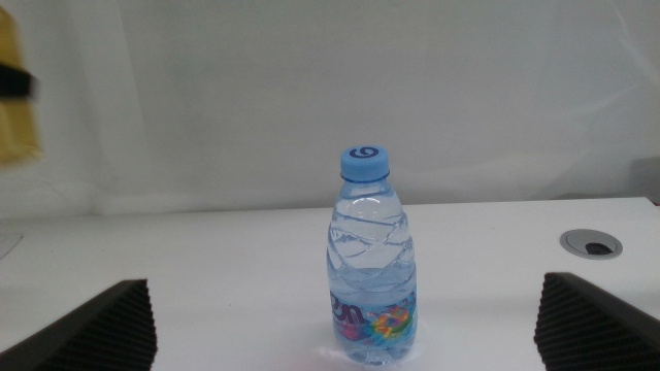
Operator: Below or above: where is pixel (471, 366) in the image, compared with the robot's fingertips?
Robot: Below.
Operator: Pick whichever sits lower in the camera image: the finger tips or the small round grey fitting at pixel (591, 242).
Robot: The finger tips.
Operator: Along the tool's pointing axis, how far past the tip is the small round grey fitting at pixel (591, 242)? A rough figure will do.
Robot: 13 inches.
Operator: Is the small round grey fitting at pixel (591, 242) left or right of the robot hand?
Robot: Right.
